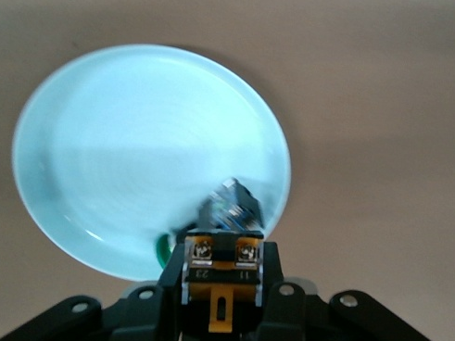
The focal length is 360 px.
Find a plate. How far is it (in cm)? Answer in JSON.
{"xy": [132, 131], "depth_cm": 24.9}
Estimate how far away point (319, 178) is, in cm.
27.7
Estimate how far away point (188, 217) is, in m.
0.277
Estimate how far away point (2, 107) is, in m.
0.238
